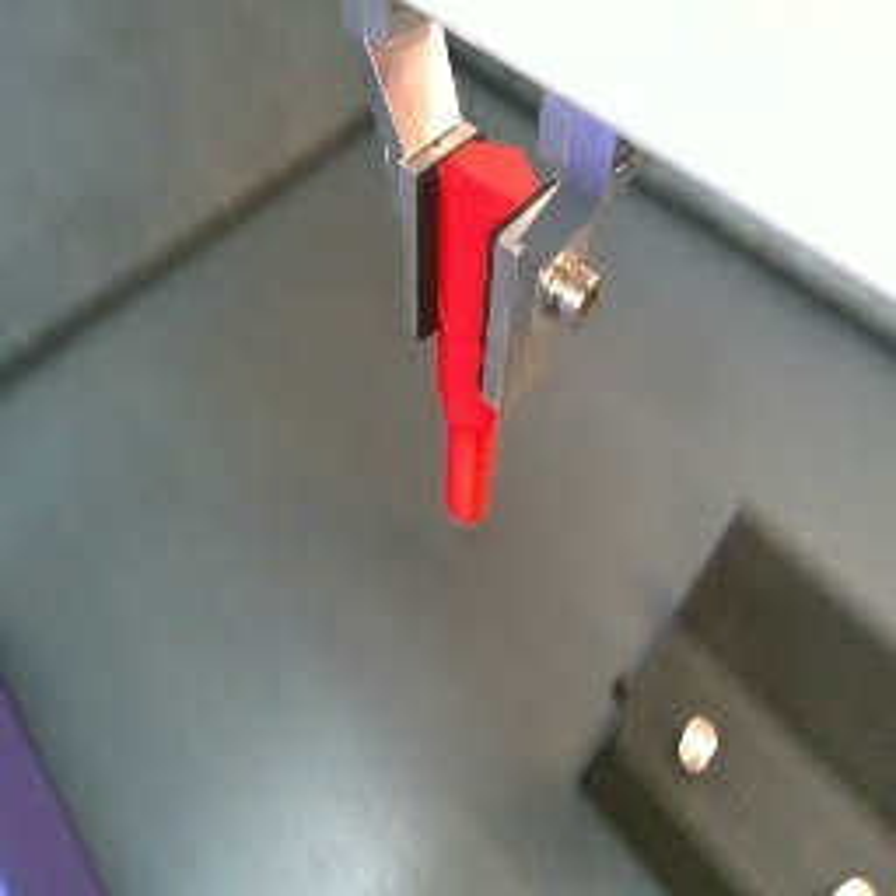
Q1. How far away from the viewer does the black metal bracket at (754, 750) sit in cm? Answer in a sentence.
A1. The distance between the lens and the black metal bracket at (754, 750) is 18 centimetres.

